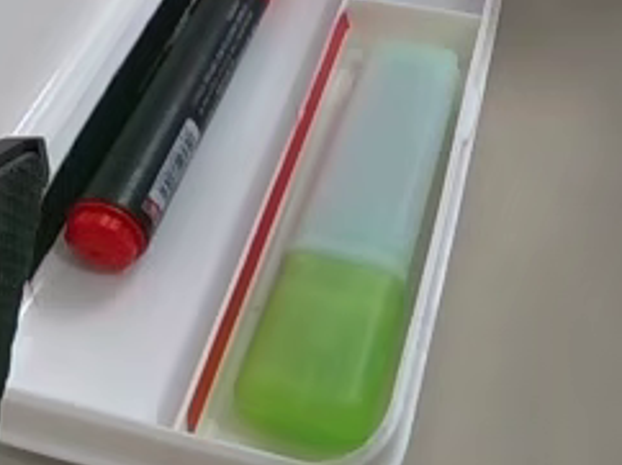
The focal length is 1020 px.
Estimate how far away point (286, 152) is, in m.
0.242
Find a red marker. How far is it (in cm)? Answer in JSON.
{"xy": [111, 224], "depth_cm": 21.3}
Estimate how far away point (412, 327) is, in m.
0.189
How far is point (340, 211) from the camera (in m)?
0.228
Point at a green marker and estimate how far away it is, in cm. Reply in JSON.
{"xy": [325, 355], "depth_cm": 19.7}
